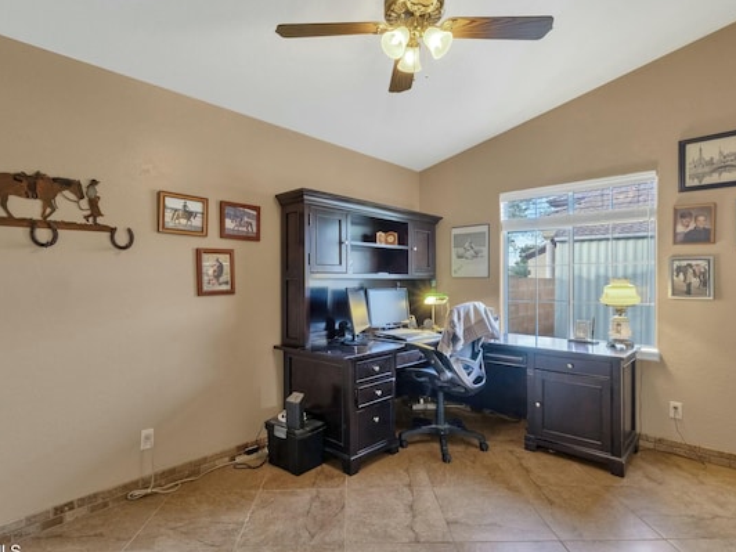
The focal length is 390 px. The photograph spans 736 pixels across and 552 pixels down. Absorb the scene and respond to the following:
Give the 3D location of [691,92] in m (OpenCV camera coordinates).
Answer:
(2.40, -1.36, 2.93)

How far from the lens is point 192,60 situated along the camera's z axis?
2.35 m

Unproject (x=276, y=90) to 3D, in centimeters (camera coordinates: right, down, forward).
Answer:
(-65, -130, 274)

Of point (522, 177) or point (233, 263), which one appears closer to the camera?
point (233, 263)

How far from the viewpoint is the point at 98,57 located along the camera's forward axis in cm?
222

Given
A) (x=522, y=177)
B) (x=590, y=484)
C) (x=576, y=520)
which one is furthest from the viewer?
(x=522, y=177)

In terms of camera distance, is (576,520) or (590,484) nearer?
(576,520)

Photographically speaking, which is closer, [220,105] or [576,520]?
[576,520]

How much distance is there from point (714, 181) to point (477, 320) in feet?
6.42

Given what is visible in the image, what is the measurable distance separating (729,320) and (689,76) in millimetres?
1814

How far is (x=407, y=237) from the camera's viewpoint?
3.96 metres

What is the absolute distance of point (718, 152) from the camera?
283 cm

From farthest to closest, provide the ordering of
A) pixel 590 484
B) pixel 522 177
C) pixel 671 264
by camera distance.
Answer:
pixel 522 177, pixel 671 264, pixel 590 484

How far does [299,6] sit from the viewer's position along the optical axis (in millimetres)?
2076

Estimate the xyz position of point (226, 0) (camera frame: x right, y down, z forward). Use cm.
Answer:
(-72, -139, 197)

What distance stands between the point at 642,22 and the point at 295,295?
3.05 metres

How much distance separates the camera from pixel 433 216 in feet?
13.9

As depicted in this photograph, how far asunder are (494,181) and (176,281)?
10.1ft

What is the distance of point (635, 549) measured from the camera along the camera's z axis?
1.90 m

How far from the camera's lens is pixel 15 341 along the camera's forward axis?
2011 millimetres

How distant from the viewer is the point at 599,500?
2.35m

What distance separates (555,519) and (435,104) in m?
2.99

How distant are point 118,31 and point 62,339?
1701 mm
